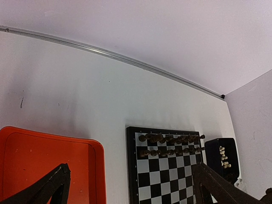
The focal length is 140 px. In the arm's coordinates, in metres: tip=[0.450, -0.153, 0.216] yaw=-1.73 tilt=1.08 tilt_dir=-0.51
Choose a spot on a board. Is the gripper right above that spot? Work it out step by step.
Board: at (163, 178)
Where the gripper would land: (76, 172)
Offset right in the picture ≈ 0.208 m
Offset up in the picture ≈ -0.008 m
Picture right, in the arm's axes = (cos(yaw), sin(yaw)) = (cos(-1.73), sin(-1.73)) = (-0.159, -0.987)
Picture up, in the arm's axes = (-sin(yaw), cos(yaw)) = (0.987, -0.159)
Move = offset right × picture right + offset up × picture up = 0.208 × (-0.159, -0.987) + (-0.008) × (0.987, -0.159) = (-0.041, -0.204) m
New position = tip + move = (0.450, -0.153) + (-0.041, -0.204) = (0.409, -0.357) m
Length of the move = √((-0.041)² + (-0.204)²) = 0.208 m
Lined up (within 0.02 m)? 0.208 ≥ 0.02, so no
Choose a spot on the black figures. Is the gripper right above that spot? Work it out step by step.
Black figures: at (169, 138)
Where the gripper would land: (76, 172)
Offset right in the picture ≈ 0.199 m
Offset up in the picture ≈ 0.088 m
Picture right, in the arm's axes = (cos(yaw), sin(yaw)) = (cos(-1.73), sin(-1.73)) = (-0.159, -0.987)
Picture up, in the arm's axes = (-sin(yaw), cos(yaw)) = (0.987, -0.159)
Move = offset right × picture right + offset up × picture up = 0.199 × (-0.159, -0.987) + 0.088 × (0.987, -0.159) = (0.055, -0.210) m
New position = tip + move = (0.450, -0.153) + (0.055, -0.210) = (0.505, -0.363) m
Length of the move = √(0.055² + (-0.210)²) = 0.217 m
Lined up (within 0.02 m)? 0.217 ≥ 0.02, so no
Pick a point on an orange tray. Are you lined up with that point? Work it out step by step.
Orange tray: at (42, 157)
Where the gripper would land: (76, 172)
Offset right in the picture ≈ -0.068 m
Offset up in the picture ≈ 0.017 m
Picture right, in the arm's axes = (cos(yaw), sin(yaw)) = (cos(-1.73), sin(-1.73)) = (-0.159, -0.987)
Picture up, in the arm's axes = (-sin(yaw), cos(yaw)) = (0.987, -0.159)
Move = offset right × picture right + offset up × picture up = -0.068 × (-0.159, -0.987) + 0.017 × (0.987, -0.159) = (0.028, 0.064) m
New position = tip + move = (0.450, -0.153) + (0.028, 0.064) = (0.478, -0.089) m
Length of the move = √(0.028² + 0.064²) = 0.070 m
Lined up (within 0.02 m)? 0.070 ≥ 0.02, so no
